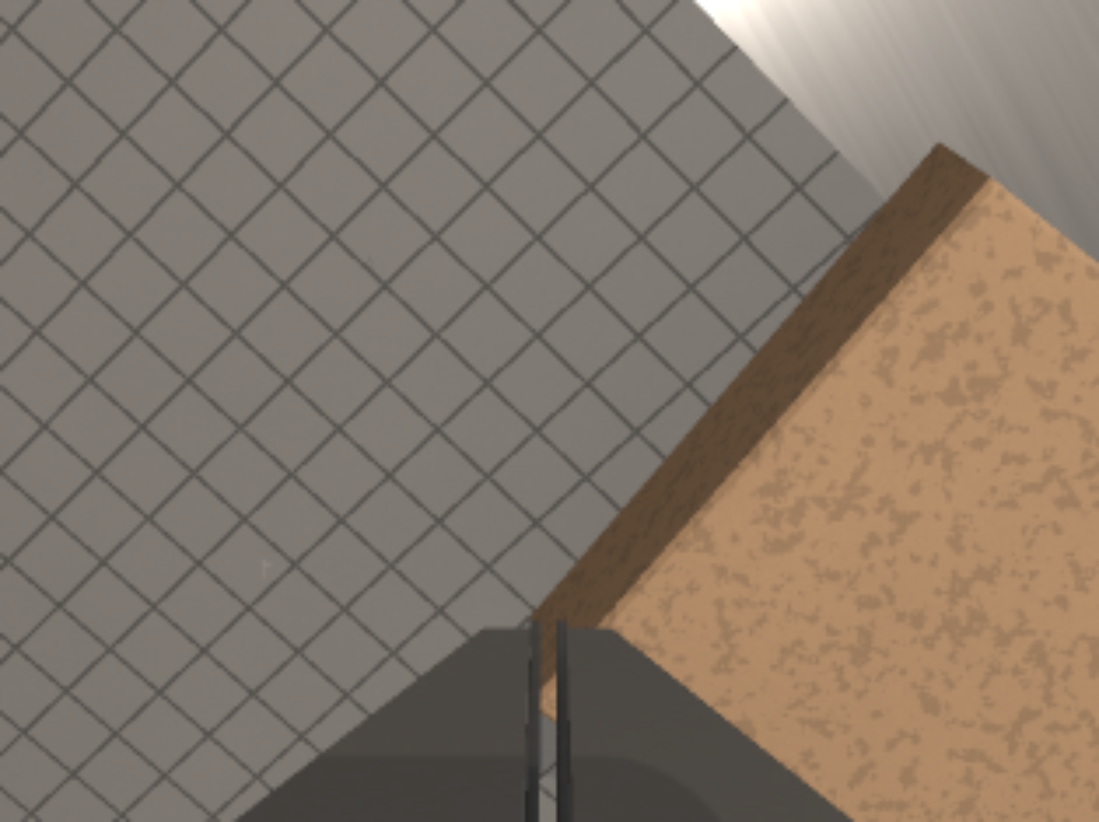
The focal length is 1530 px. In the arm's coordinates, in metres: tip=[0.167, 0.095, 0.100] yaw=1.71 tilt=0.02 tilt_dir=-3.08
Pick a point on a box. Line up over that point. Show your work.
Box: at (1002, 561)
Going straight down, the gripper lands at: (548, 315)
Error right in the image: about 0.051 m
Error up in the image: about -0.022 m
Image right, in the arm's axes = (cos(yaw), sin(yaw)) = (cos(1.71), sin(1.71)) = (-0.139, 0.990)
Image up, in the arm's axes = (-sin(yaw), cos(yaw)) = (-0.990, -0.139)
Move = error right * image right + error up * image up = 0.051 * (-0.139, 0.990) + (-0.022) * (-0.990, -0.139) = (0.015, 0.054) m
New position = tip + move = (0.167, 0.095) + (0.015, 0.054) = (0.182, 0.149) m
Length of the move = sqrt(0.015^2 + 0.054^2) = 0.056 m
Lined up already (within 0.02 m)? 0.056 >= 0.02, so no
